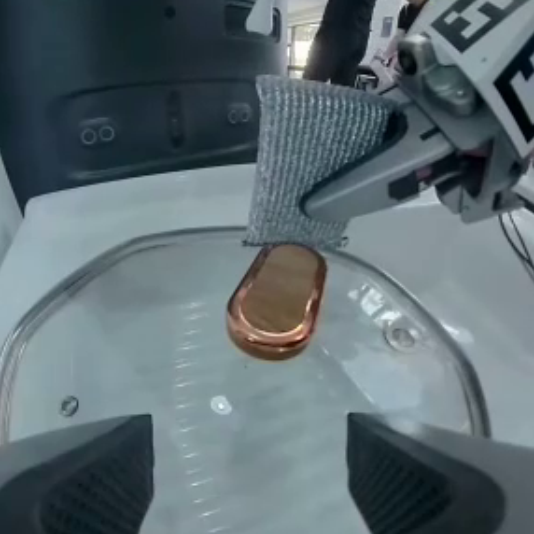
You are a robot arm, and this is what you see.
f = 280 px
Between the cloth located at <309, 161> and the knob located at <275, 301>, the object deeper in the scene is the cloth.
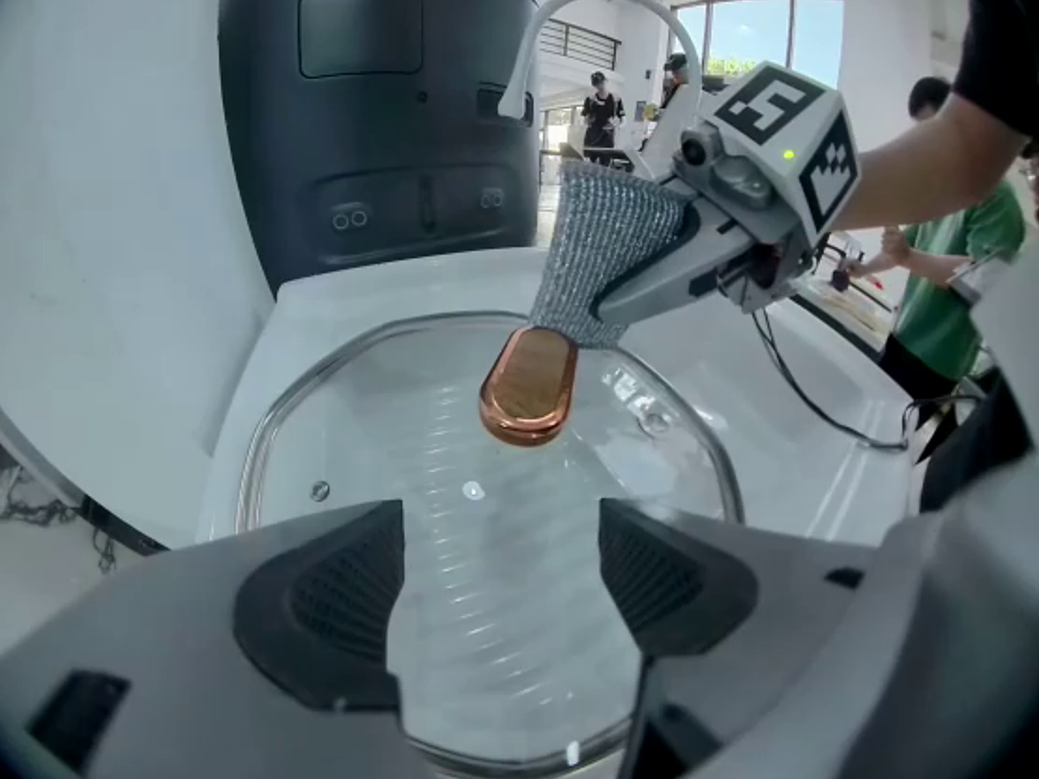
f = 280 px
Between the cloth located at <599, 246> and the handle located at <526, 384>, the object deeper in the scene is the cloth.
